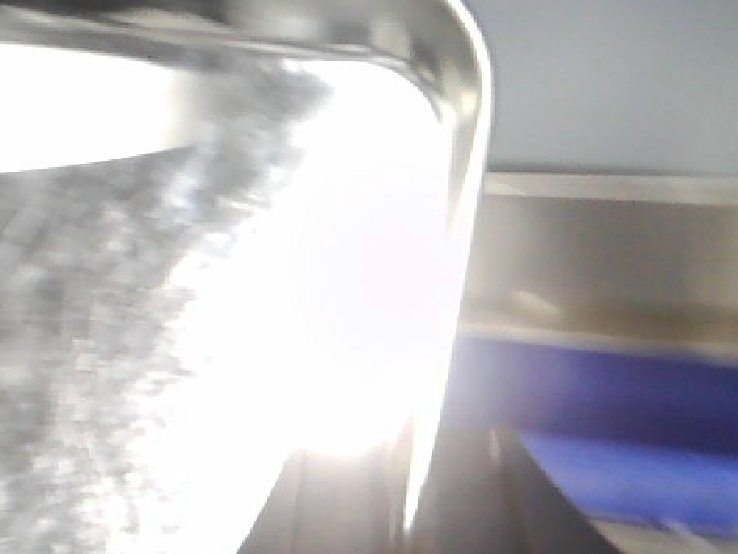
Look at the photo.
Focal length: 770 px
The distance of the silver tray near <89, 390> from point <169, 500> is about 1.1 in.
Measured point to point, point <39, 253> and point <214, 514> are 2.6 in apart.
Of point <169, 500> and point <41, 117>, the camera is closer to point <169, 500>.
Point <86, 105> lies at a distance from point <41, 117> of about 0.4 in.
